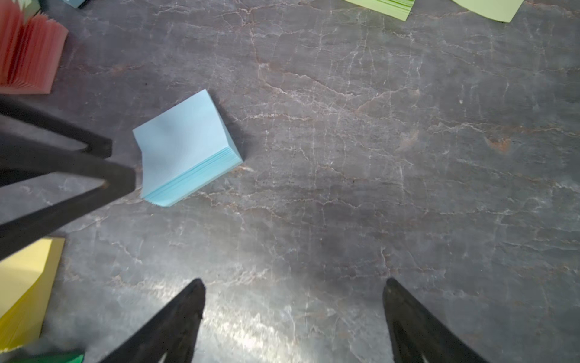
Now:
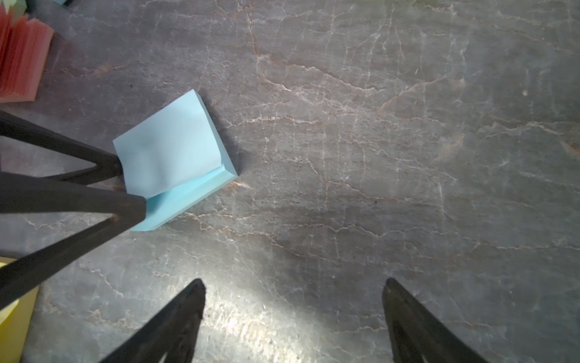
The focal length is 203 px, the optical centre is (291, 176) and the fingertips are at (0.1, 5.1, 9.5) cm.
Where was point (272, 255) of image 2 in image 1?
[272, 224]
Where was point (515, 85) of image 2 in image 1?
[454, 95]
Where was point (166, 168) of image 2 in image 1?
[180, 154]
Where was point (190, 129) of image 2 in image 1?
[201, 122]
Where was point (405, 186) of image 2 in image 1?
[375, 169]
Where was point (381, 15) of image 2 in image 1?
[359, 37]
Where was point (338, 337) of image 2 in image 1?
[324, 285]
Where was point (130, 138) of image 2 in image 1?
[148, 129]
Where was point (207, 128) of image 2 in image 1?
[217, 122]
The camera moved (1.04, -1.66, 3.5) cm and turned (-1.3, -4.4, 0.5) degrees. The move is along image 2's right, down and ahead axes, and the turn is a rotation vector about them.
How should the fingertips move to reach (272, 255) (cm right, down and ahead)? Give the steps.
In image 1: (272, 224)
Lens distortion: small
Corrected for the turn = (272, 224) rotated by (1.3, 4.4, -0.5) degrees = (288, 219)
Disparity in y = 219 - 255 = -36 px
Pixels from centre = 219 - 176 = 43 px
Depth = (focal length * move down - pixels from centre * move ahead) / disparity = (203 * (-1.66) - 43 * 3.5) / (-36) = (-336.98 - 150.5) / (-36) = -487.48 / (-36) = 13.5 cm
Right of the camera ≈ -1.3 cm
Down from the camera ≈ 4.9 cm
From the fingertips = (right, down, depth) - fingertips = (-1.3, 4.9, 13.5) - (0.1, 5.1, 9.5) = (-1.4, -0.2, 4.0) cm
Between the fingers? no
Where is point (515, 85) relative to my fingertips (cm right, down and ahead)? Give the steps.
In image 1: (454, 95)
Lens distortion: small
Corrected for the turn = (454, 95) rotated by (1.3, 4.4, -0.5) degrees = (482, 82)
Disparity in x = 482 - 515 = -33 px
Pixels from centre = 482 - 291 = 191 px
Depth = (focal length * move right - pixels from centre * move ahead) / disparity = (203 * 1.04 - 191 * 3.5) / (-33) = (211.12 - 668.5) / (-33) = -457.38 / (-33) = 13.9 cm
Right of the camera ≈ 15.4 cm
Down from the camera ≈ -5.8 cm
From the fingertips = (right, down, depth) - fingertips = (15.4, -5.8, 13.9) - (0.1, 5.1, 9.5) = (15.3, -10.9, 4.4) cm
Between the fingers? no
